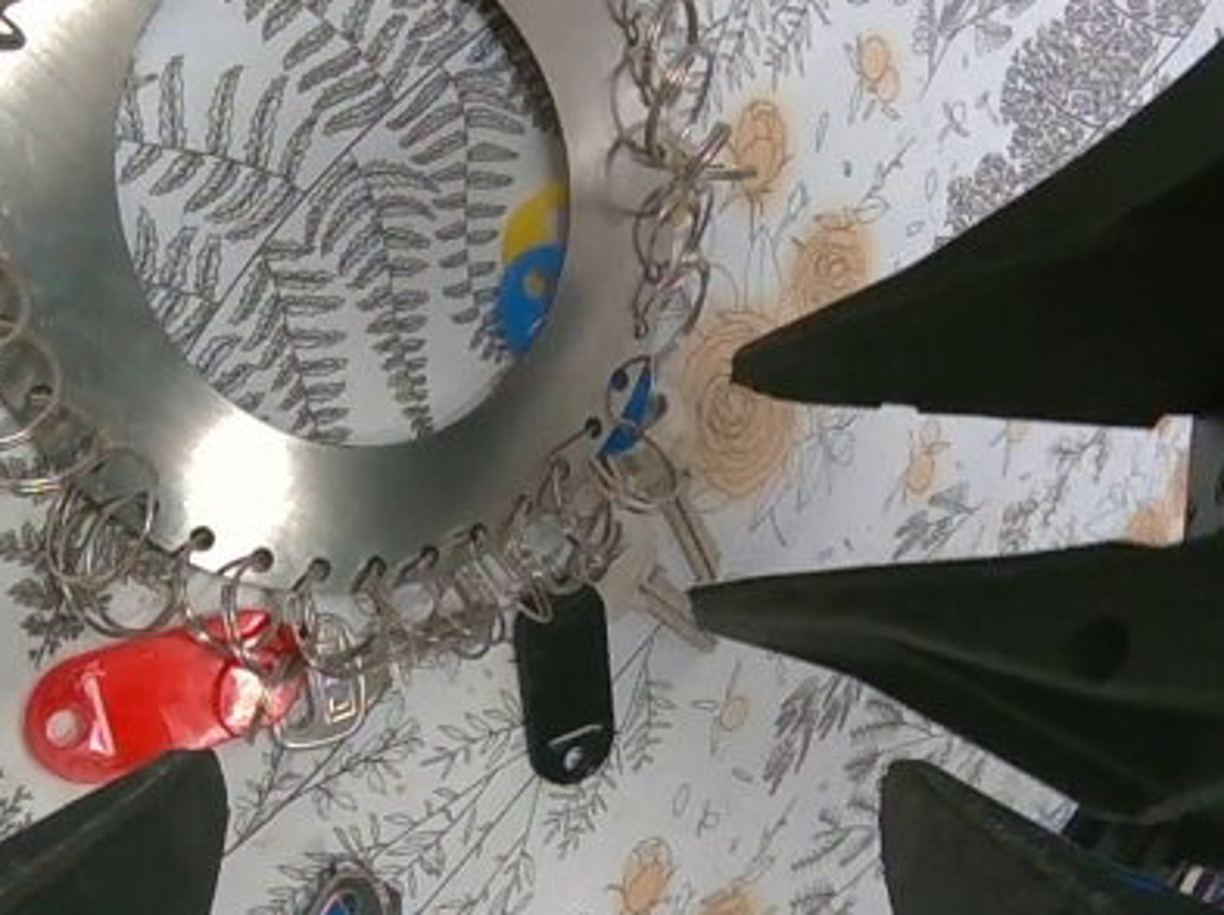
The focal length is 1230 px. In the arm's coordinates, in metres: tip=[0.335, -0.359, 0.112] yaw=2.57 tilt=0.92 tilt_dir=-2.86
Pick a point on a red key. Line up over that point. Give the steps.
Red key: at (123, 704)
Spot straight below the gripper: (222, 647)
Error right in the image ~ -0.018 m
Error up in the image ~ -0.007 m
Image right, in the arm's axes = (cos(yaw), sin(yaw)) = (cos(2.57), sin(2.57)) = (-0.841, 0.541)
Image up, in the arm's axes = (-sin(yaw), cos(yaw)) = (-0.541, -0.841)
Move = error right * image right + error up * image up = -0.018 * (-0.841, 0.541) + (-0.007) * (-0.541, -0.841) = (0.019, -0.004) m
New position = tip + move = (0.335, -0.359) + (0.019, -0.004) = (0.354, -0.363) m
Length of the move = sqrt(0.019**2 + (-0.004)**2) = 0.019 m
Lined up already (within 0.02 m)? 0.019 < 0.02, so yes
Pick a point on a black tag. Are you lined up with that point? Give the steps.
Black tag: at (559, 655)
Spot straight below the gripper: (222, 647)
Error right in the image ~ 0.076 m
Error up in the image ~ -0.013 m
Image right, in the arm's axes = (cos(yaw), sin(yaw)) = (cos(2.57), sin(2.57)) = (-0.841, 0.541)
Image up, in the arm's axes = (-sin(yaw), cos(yaw)) = (-0.541, -0.841)
Move = error right * image right + error up * image up = 0.076 * (-0.841, 0.541) + (-0.013) * (-0.541, -0.841) = (-0.057, 0.052) m
New position = tip + move = (0.335, -0.359) + (-0.057, 0.052) = (0.278, -0.307) m
Length of the move = sqrt((-0.057)**2 + 0.052**2) = 0.077 m
Lined up (within 0.02 m)? 0.077 >= 0.02, so no
